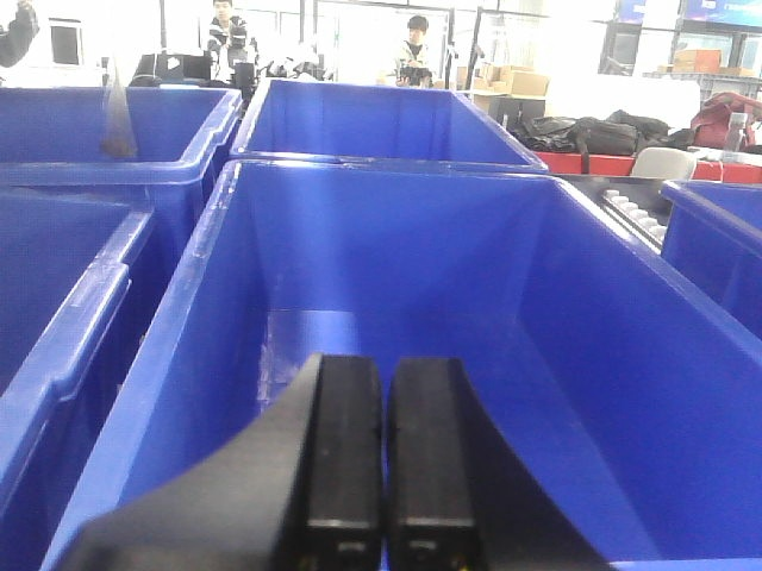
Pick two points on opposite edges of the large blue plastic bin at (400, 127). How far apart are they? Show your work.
Physical size ≈ 35.0 cm
Endpoints: (244, 117), (509, 134)
Size in the image = √((509 - 244)² + (134 - 117)²) = 266 px
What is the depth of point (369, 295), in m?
0.657
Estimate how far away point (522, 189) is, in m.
0.621
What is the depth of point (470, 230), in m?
0.634
